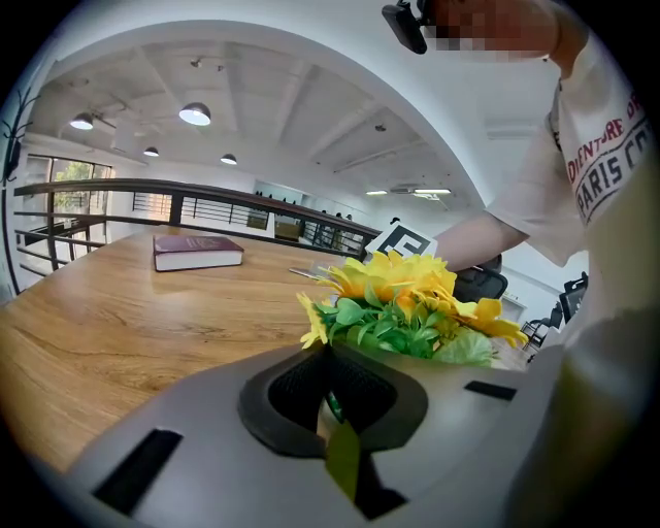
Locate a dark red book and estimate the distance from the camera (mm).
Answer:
(197,251), 297 mm

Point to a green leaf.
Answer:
(343,459)

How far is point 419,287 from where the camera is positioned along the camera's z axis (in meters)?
0.120

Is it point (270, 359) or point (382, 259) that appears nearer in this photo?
point (270, 359)

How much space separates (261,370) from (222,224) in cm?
635.6

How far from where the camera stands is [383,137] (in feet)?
9.891

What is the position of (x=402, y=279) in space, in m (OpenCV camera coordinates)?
(0.064, 0.012, 0.123)

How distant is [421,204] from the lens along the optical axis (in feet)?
15.282

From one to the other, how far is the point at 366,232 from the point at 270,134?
5144mm

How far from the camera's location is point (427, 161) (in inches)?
122.49

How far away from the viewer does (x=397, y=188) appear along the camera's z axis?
15.963 feet

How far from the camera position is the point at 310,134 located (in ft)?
12.214

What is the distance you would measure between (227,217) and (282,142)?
326.0 centimetres

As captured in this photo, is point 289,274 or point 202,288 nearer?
point 202,288

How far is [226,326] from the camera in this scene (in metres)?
0.194

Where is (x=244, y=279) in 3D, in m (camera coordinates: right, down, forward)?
(-0.191, 0.034, 0.339)

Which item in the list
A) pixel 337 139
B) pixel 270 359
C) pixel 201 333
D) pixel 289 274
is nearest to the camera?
pixel 270 359

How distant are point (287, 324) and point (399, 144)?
14.813 feet

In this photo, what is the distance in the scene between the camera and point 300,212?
2.872ft
